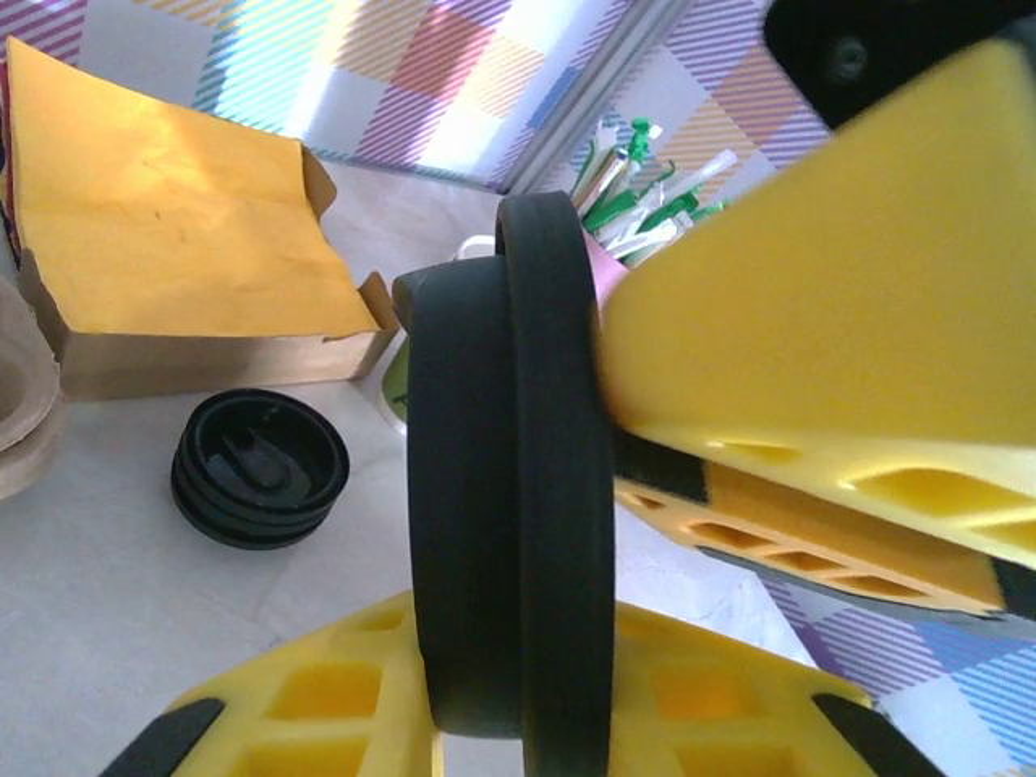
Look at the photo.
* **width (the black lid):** 84 millimetres
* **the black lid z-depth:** 357 millimetres
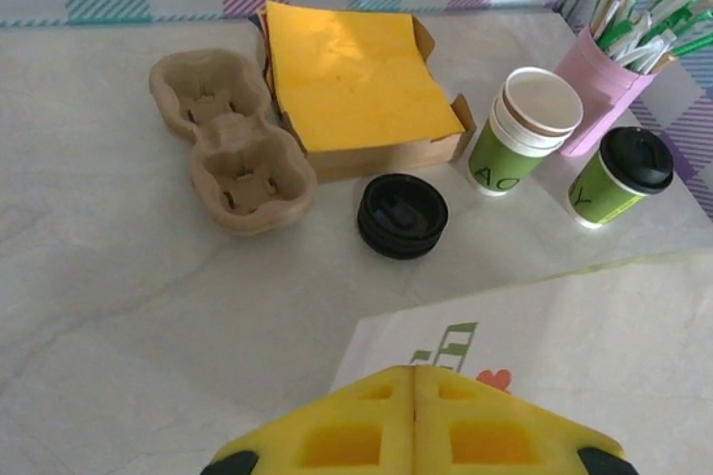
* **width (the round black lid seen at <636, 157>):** 84 millimetres
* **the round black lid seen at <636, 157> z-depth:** 556 millimetres
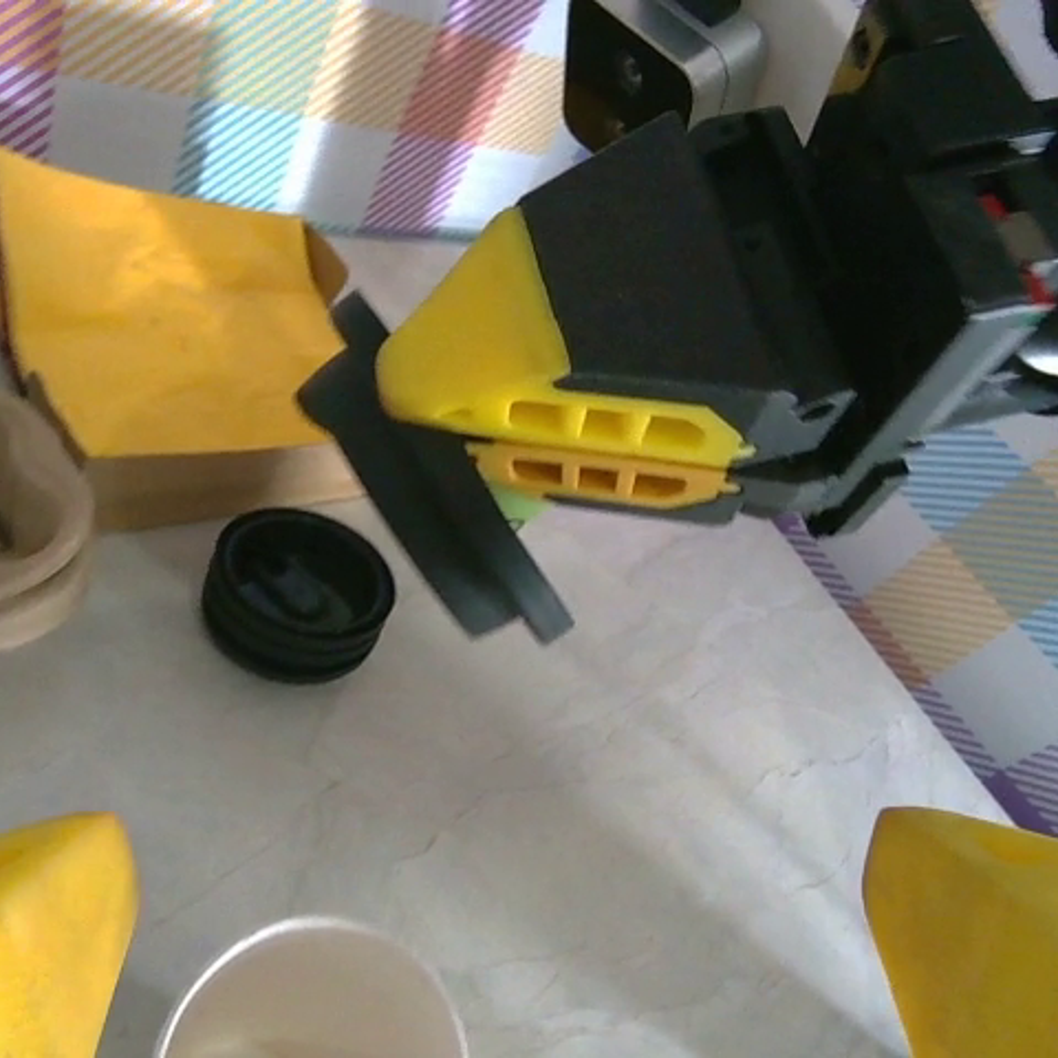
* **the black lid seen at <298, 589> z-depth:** 431 millimetres
